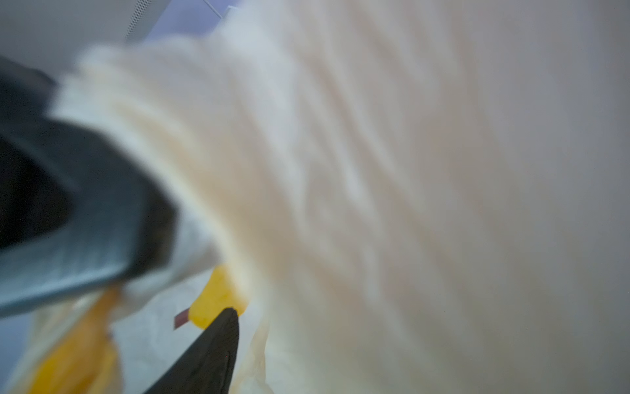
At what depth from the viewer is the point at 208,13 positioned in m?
0.42

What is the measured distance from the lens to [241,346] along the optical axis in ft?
0.58

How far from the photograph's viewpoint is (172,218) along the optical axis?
0.117ft

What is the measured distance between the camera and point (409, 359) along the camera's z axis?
0.07 metres

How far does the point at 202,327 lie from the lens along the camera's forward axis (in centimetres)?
23.5

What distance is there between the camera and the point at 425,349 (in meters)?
0.07

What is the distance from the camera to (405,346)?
79 millimetres

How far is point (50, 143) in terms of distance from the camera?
34 millimetres
